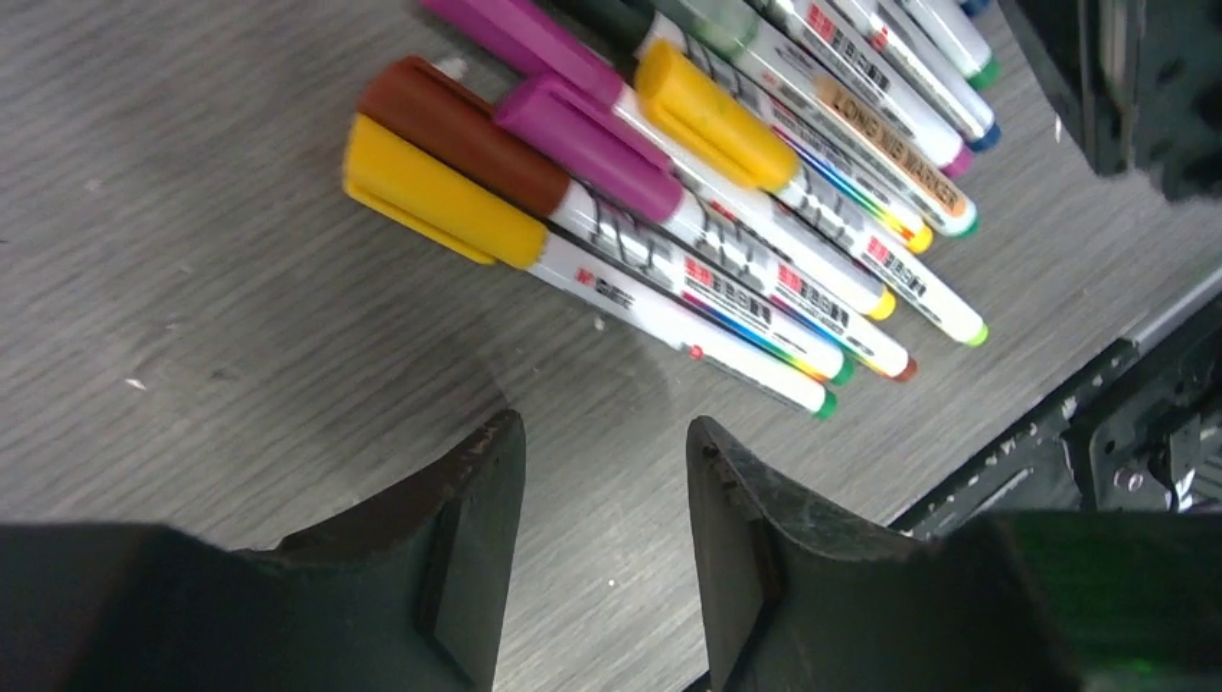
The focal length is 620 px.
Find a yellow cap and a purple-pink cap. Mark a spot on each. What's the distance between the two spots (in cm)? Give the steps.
Yellow cap: at (689, 107), depth ≈ 12.3 cm
Purple-pink cap: at (549, 114), depth ≈ 11.7 cm
Difference across the image ≈ 2.7 cm
Depth difference = 12.3 - 11.7 = 0.6 cm
Total distance = √(difference across the image² + depth difference²) = √(2.7² + 0.6²) = 2.8 cm
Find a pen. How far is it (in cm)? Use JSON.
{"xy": [418, 191], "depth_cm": 11.3}
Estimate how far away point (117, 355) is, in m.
0.115
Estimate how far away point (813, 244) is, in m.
0.154
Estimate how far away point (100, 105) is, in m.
0.103
